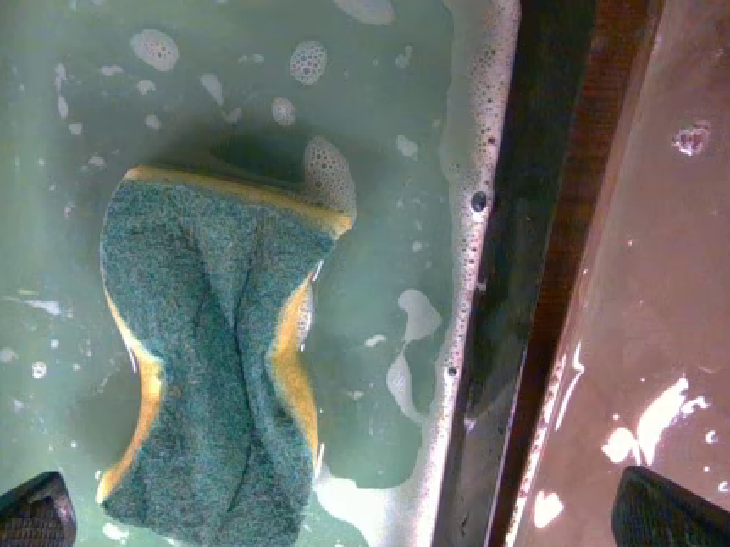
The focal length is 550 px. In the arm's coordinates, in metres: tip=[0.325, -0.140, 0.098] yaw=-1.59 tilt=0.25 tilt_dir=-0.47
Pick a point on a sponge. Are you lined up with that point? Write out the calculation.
Sponge: pixel (215, 244)
Where the gripper would land: (317, 337)
Gap right in the picture ≈ -0.030 m
Gap up in the picture ≈ 0.035 m
Picture right, in the arm's axes = (cos(yaw), sin(yaw)) = (cos(-1.59), sin(-1.59)) = (-0.019, -1.000)
Picture up, in the arm's axes = (-sin(yaw), cos(yaw)) = (1.000, -0.019)
Move = gap right × picture right + gap up × picture up = -0.030 × (-0.019, -1.000) + 0.035 × (1.000, -0.019) = (0.036, 0.029) m
Target = tip + move = (0.325, -0.140) + (0.036, 0.029) = (0.361, -0.111) m
Length of the move = √(0.036² + 0.029²) = 0.046 m
Lined up (within 0.02 m)? 0.046 ≥ 0.02, so no
